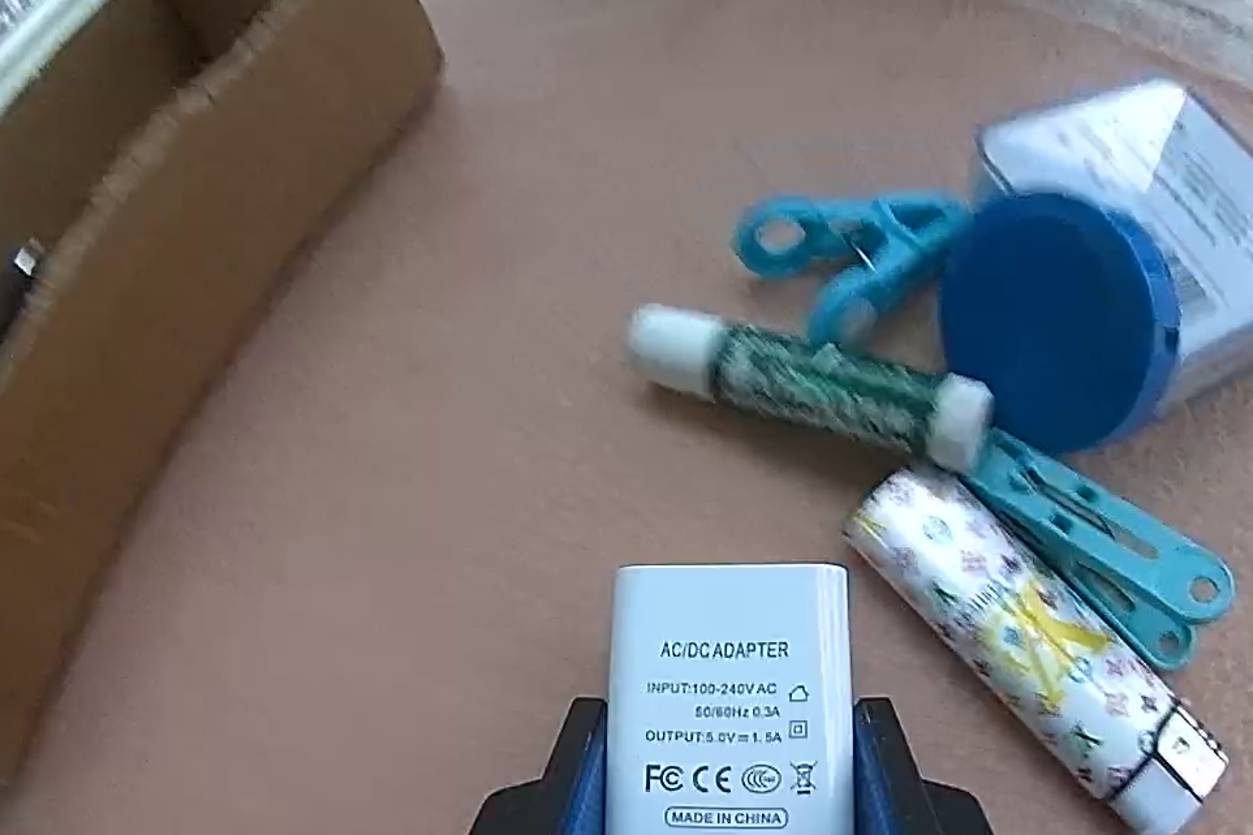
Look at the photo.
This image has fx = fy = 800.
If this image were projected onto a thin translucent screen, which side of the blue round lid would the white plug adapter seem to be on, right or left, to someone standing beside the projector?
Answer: Left.
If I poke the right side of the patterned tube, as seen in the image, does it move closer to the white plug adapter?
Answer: Yes.
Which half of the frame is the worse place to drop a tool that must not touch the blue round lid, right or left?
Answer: Right.
